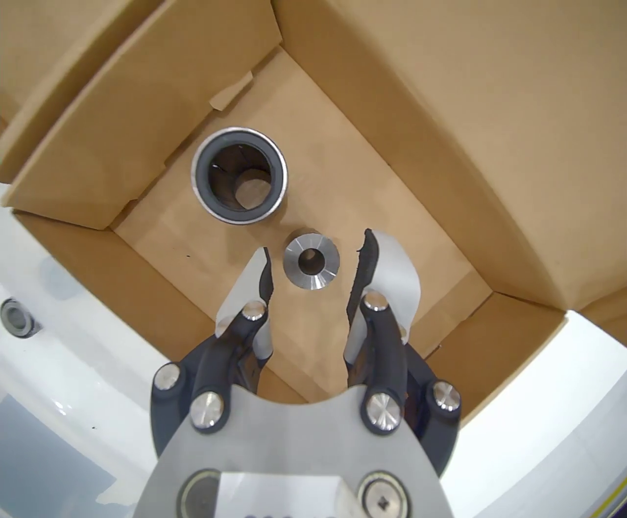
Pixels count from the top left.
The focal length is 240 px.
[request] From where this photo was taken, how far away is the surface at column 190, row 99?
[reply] 15.4cm
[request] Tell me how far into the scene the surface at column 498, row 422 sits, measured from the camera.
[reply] 23.2cm
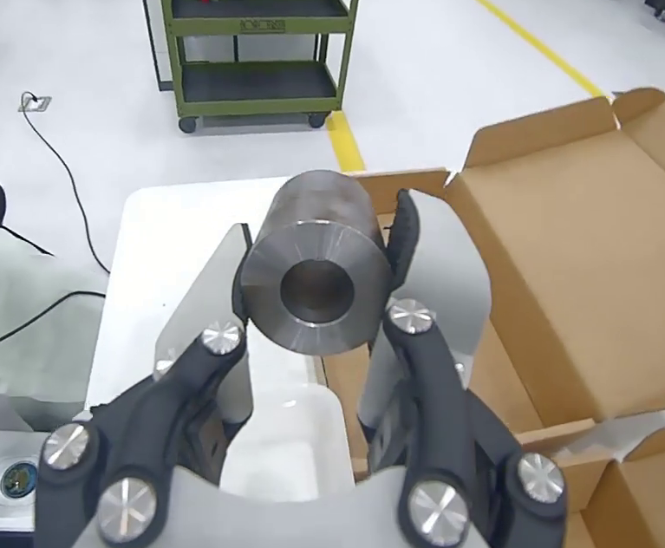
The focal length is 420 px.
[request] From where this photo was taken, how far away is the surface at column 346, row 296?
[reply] 10.9cm
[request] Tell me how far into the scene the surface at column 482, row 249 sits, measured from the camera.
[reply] 47.3cm
